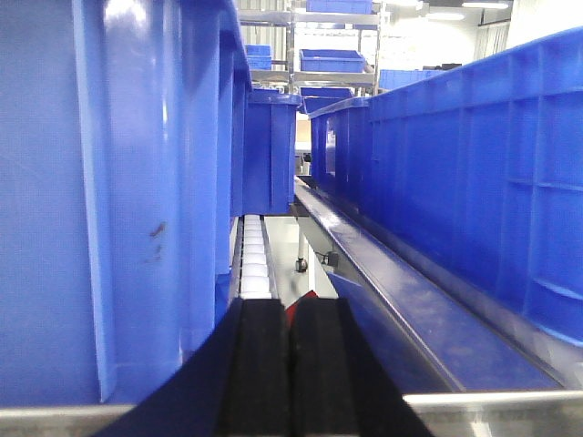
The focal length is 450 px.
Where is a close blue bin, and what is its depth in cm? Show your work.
Location: (264, 190)
Edge pixels: (260, 213), (270, 90)
Span in the image = sqrt((270 - 260)^2 + (213 - 90)^2) = 123 px
Actual span ≈ 17.7 cm
Distance = focal length * actual span / span in the image = 450 * 17.7 / 123 = 64.8 cm
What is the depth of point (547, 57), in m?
0.247
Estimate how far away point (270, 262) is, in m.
0.472
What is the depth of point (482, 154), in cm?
31.6
